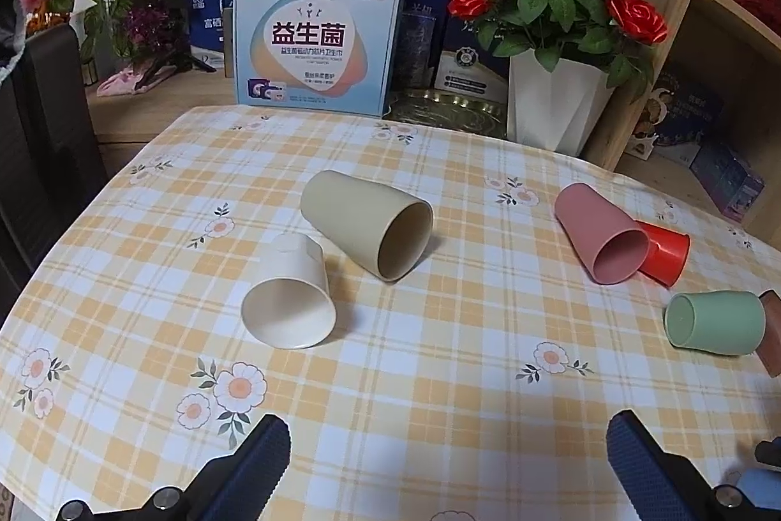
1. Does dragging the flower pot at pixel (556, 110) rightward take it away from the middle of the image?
yes
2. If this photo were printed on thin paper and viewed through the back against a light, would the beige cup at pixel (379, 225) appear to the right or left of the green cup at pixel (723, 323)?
right
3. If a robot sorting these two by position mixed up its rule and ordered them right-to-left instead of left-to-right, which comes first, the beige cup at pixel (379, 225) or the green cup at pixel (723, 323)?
the green cup
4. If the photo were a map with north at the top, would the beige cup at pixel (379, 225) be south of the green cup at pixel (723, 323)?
no
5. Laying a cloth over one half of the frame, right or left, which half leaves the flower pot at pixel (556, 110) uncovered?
left
